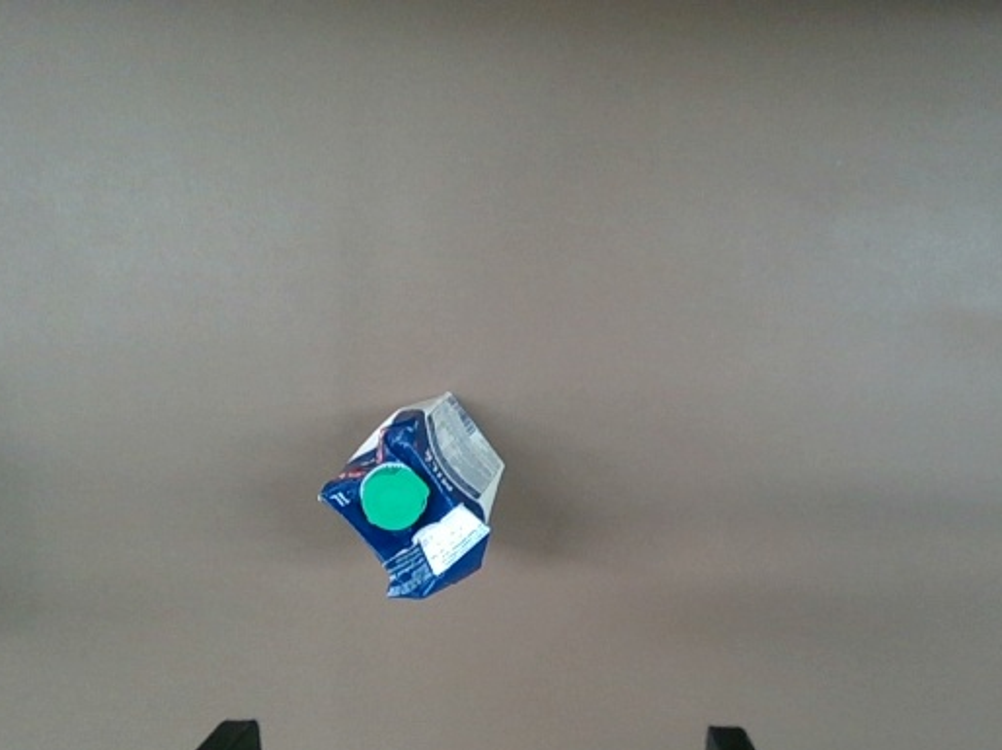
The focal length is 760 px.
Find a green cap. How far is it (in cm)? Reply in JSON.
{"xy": [394, 491], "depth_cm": 37.4}
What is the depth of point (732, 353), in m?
0.556
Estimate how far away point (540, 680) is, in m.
0.602
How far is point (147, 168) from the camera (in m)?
0.522
